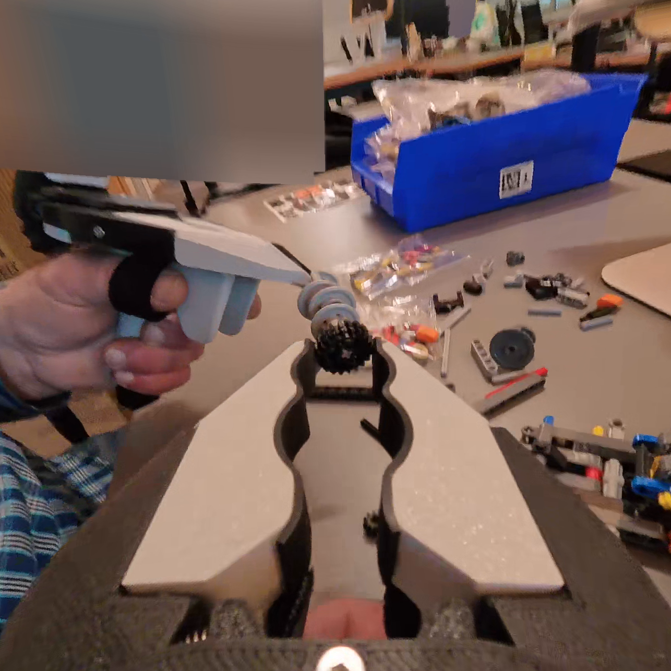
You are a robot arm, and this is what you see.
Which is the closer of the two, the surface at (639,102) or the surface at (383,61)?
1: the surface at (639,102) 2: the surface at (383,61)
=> 2
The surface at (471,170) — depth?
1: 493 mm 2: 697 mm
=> 1
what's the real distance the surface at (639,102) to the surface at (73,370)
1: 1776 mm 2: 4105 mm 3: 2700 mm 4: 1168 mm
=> 3
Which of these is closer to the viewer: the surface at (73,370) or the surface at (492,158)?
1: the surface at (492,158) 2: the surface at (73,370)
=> 2
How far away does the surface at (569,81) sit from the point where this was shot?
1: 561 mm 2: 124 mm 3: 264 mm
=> 1
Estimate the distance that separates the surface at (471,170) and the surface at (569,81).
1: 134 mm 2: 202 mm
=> 2
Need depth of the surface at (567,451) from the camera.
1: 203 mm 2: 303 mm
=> 1
